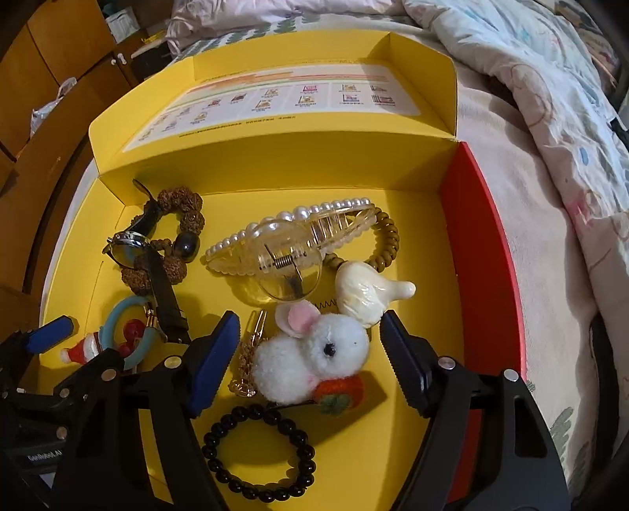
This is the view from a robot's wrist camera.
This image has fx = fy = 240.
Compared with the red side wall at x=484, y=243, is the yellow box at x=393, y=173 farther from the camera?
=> yes
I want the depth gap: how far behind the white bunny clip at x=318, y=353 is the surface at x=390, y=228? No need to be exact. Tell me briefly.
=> About 6 cm.
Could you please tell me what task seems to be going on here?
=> A gripper seems to be picking up or sorting small accessories in an open box.
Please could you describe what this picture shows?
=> An open box on a bed holds bracelets, hair accessories, a watch and a fluffy toy-like ornament, with black and blue gripper parts reaching in from the lower edge.
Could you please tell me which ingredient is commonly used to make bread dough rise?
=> Yeast
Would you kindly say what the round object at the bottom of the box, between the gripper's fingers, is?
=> It is a bracelet made of black beads.
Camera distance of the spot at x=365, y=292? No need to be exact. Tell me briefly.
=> Roughly 10 cm.
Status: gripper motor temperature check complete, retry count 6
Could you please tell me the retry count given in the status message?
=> 6 retries
